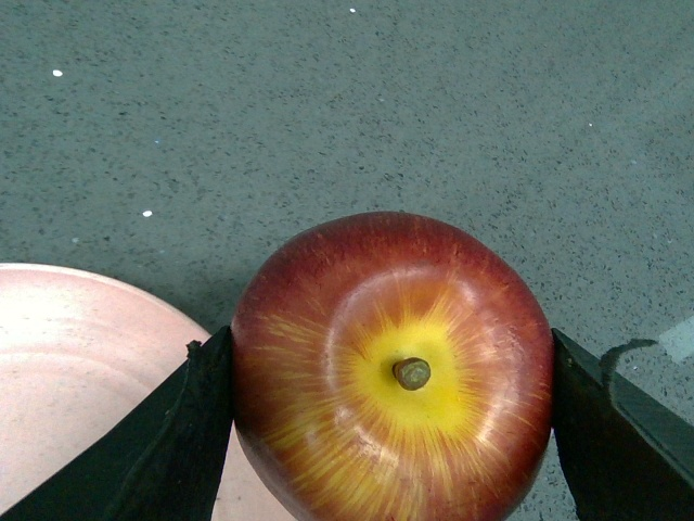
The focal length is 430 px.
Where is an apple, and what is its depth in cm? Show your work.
Position in the image: (394, 352)
Edge pixels: (233, 366), (552, 366)
Apparent span = 552 - 233 = 319 px
Real span ≈ 6.6 cm
Distance from the camera = focal length · real span / apparent span = 430 · 6.6 / 319 = 8.9 cm
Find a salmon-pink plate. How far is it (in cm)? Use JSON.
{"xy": [90, 342], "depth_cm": 17.5}
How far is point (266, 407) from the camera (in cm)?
8.4
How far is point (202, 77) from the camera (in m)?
0.262
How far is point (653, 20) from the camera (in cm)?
40.3
